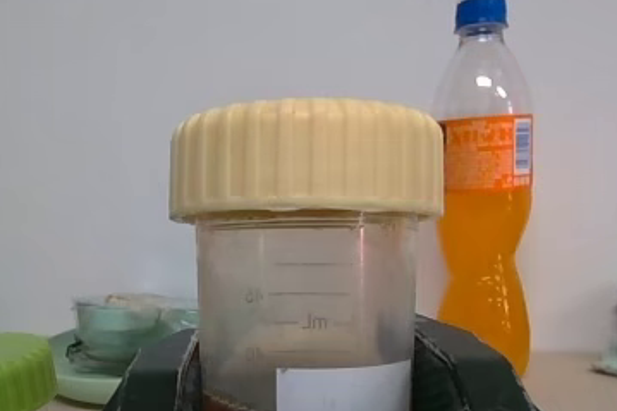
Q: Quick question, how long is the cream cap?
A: It comes to about 3.3 centimetres.
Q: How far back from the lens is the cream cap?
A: Close to 7.4 centimetres.
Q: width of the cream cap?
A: It's about 1.2 centimetres across.
